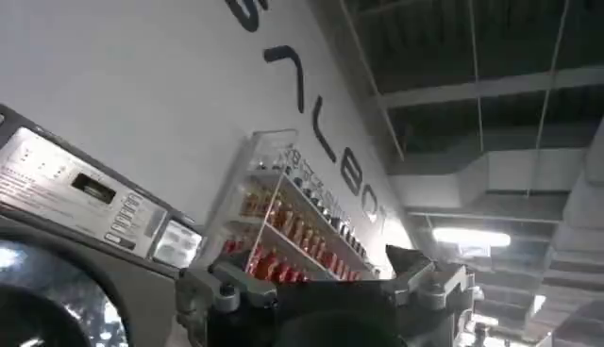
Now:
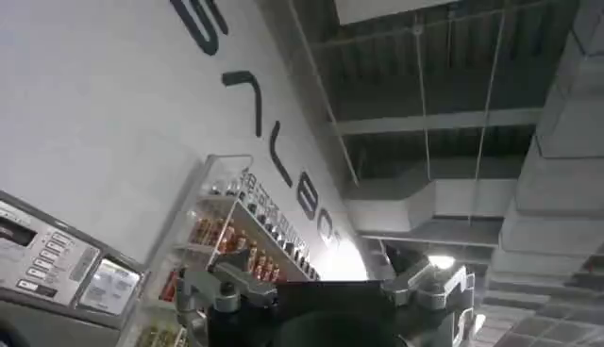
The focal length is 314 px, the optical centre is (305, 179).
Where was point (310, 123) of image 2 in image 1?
[352, 97]
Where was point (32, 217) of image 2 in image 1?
[112, 178]
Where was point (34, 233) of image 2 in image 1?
[114, 192]
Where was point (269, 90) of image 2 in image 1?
[310, 66]
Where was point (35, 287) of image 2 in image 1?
[118, 239]
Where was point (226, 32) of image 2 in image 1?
[265, 7]
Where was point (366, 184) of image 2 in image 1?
[412, 158]
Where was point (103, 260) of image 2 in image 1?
[170, 221]
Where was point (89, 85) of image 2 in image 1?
[144, 68]
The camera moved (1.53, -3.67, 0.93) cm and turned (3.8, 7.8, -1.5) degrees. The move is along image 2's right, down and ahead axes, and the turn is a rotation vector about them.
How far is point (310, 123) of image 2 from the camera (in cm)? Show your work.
In image 1: (352, 97)
Lens distortion: small
Corrected for the turn = (352, 97) rotated by (-3.8, -7.8, 1.5) degrees = (310, 120)
Disparity in y = 120 - 123 = -3 px, too small to triangulate
Depth by eye ~ 387.6 cm
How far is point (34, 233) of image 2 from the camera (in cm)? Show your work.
In image 1: (114, 192)
Lens distortion: small
Corrected for the turn = (114, 192) rotated by (-3.8, -7.8, 1.5) degrees = (48, 209)
Disparity in y = 209 - 233 = -24 px
Pixels from centre = 209 - 179 = 30 px
Depth = (focal length * move down - pixels from centre * move ahead) / disparity = (314 * (-3.67) - 30 * 0.93) / (-24) = (-1152.38 - 27.9) / (-24) = -1180.28 / (-24) = 49.2 cm
